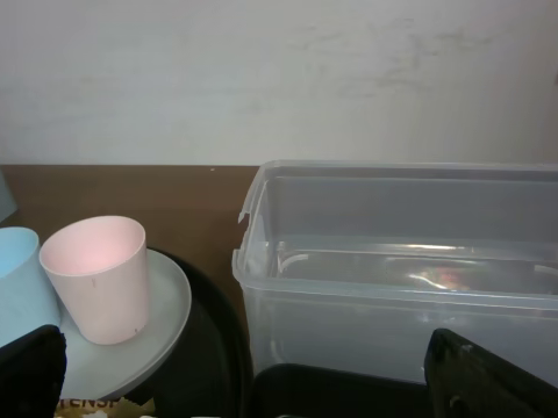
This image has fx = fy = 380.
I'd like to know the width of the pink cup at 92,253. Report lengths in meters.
Around 0.061 meters across.

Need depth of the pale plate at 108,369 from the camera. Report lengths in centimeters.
28.6 centimeters from the camera.

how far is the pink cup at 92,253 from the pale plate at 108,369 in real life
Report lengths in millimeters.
About 90 millimeters, straight-line.

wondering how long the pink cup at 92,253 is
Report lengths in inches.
Maybe 3.8 inches.

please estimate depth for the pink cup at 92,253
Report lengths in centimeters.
Maybe 28.7 centimeters.

